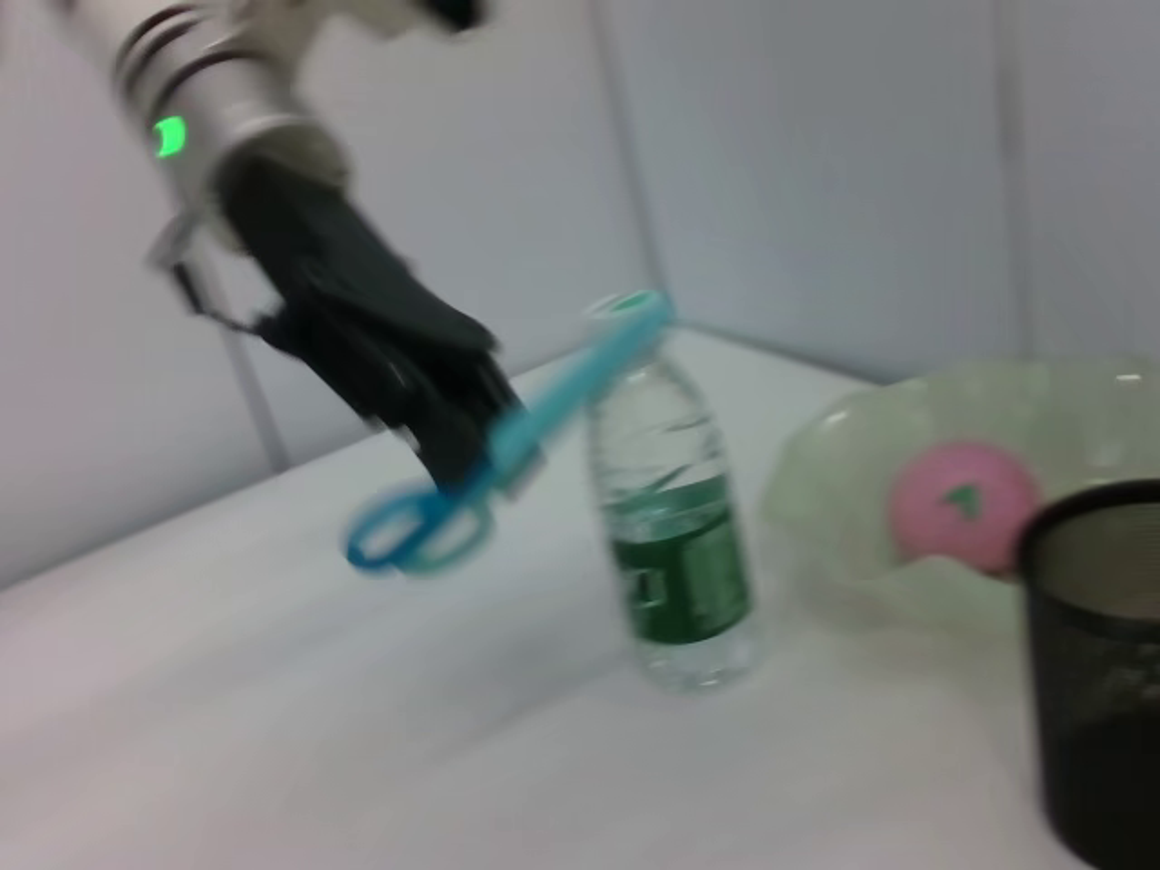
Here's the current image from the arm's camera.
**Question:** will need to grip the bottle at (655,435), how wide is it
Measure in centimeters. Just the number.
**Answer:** 5.4

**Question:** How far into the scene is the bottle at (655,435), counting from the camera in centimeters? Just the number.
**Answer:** 45.3

